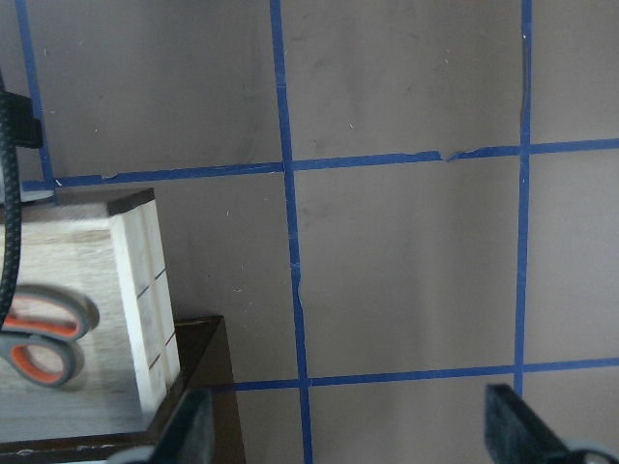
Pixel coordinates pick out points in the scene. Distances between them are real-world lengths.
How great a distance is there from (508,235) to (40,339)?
0.44m

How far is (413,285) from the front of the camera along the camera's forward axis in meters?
0.48

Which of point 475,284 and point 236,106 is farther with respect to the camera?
point 475,284

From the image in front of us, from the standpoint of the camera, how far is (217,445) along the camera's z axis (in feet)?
1.37

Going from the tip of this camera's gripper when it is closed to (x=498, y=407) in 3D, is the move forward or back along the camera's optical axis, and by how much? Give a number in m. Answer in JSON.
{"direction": "back", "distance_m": 0.027}

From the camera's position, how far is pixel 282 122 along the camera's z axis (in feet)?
1.47

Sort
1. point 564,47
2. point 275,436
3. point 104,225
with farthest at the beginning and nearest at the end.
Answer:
point 275,436
point 564,47
point 104,225

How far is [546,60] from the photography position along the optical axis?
435 mm

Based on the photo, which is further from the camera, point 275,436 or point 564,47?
point 275,436

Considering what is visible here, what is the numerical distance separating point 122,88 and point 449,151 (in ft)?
1.08

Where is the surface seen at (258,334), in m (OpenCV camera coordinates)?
(-0.057, 0.111, 0.492)

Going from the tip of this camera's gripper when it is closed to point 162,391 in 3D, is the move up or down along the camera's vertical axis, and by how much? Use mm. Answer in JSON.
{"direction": "down", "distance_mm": 58}

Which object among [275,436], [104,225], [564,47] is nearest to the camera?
[104,225]

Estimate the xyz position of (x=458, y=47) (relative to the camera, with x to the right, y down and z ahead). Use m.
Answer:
(0.143, -0.179, 0.433)

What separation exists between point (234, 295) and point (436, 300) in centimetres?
21.7

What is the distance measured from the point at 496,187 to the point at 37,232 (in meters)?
0.41

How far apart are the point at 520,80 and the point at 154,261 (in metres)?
0.38

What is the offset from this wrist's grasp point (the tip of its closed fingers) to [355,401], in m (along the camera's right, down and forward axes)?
(0.038, 0.132, 0.347)

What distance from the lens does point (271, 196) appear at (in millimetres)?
462

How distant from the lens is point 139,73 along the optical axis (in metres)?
0.44

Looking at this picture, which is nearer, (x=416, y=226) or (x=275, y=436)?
(x=416, y=226)

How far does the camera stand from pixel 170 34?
431 millimetres

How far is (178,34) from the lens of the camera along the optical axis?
431 millimetres

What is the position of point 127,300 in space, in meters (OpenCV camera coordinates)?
(-0.125, 0.045, 0.306)

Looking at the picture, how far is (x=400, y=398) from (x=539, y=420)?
41.2cm

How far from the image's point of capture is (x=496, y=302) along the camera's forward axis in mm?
484

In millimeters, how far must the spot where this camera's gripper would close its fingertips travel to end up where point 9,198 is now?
220
